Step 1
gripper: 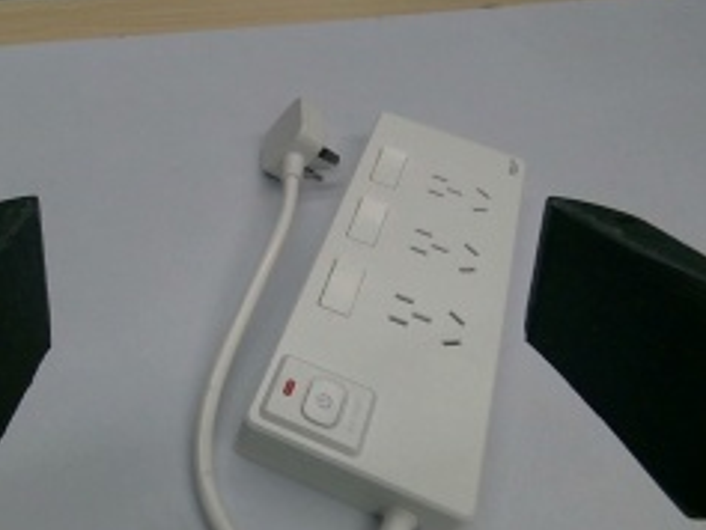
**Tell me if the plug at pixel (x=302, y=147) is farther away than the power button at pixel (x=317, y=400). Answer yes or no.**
Yes

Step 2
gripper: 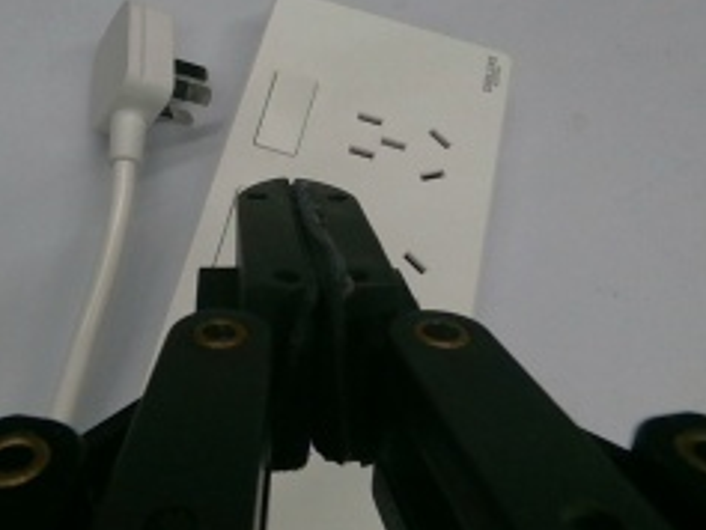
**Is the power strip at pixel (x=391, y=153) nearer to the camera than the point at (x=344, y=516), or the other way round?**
the point at (x=344, y=516)

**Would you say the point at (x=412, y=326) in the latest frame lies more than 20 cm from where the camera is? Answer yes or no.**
No

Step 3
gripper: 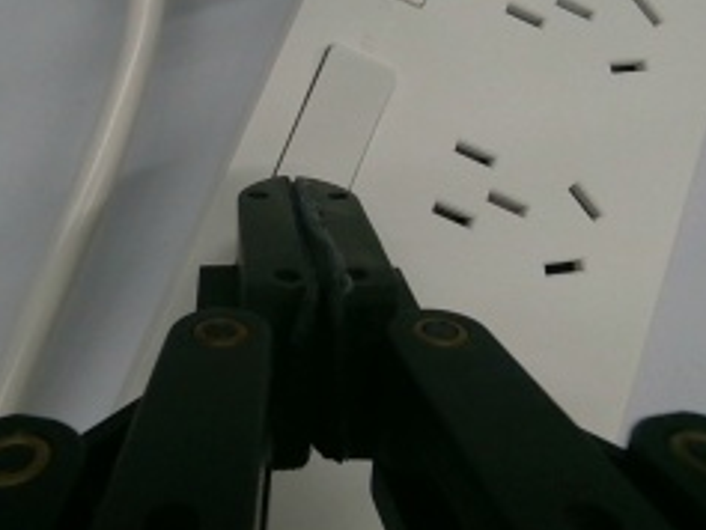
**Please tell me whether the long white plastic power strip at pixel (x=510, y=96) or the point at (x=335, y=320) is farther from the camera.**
The long white plastic power strip at pixel (x=510, y=96) is farther.

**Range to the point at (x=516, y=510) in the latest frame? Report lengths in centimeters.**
Its depth is about 5.4 cm.

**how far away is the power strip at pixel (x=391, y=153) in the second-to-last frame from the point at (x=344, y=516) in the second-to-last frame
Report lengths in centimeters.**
That's roughly 10.8 cm.

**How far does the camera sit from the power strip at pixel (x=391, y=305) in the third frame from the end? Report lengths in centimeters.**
About 28.5 cm from the camera.

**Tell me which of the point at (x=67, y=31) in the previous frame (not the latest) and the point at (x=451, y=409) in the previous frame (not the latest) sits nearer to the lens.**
The point at (x=451, y=409) in the previous frame (not the latest) is closest.

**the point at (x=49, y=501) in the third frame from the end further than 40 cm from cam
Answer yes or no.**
No

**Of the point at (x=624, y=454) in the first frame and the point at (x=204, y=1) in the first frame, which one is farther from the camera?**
The point at (x=204, y=1) in the first frame.

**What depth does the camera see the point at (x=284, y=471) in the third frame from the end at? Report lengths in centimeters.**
I'd say 24.6 cm.

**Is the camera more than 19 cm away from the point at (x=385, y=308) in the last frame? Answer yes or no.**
No

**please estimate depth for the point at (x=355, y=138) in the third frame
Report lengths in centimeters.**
That's 11.9 cm.

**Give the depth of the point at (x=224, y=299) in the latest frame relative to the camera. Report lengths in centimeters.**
Close to 8.4 cm.

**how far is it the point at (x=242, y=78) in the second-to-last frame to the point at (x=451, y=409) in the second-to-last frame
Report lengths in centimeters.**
~19.1 cm

